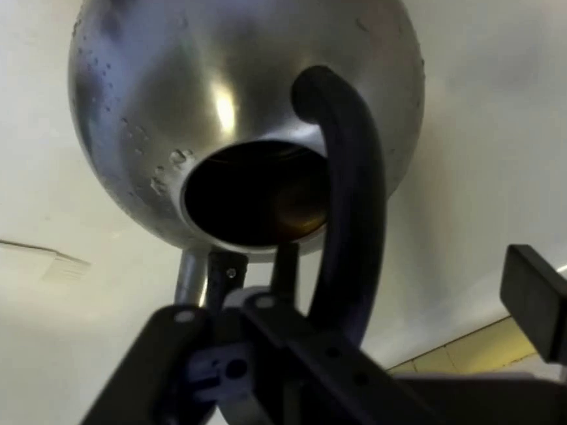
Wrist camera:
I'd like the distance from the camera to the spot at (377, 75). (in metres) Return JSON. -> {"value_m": 0.189}
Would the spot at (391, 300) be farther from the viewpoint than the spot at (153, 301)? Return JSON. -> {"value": false}
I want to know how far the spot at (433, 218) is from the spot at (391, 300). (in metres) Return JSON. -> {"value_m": 0.065}
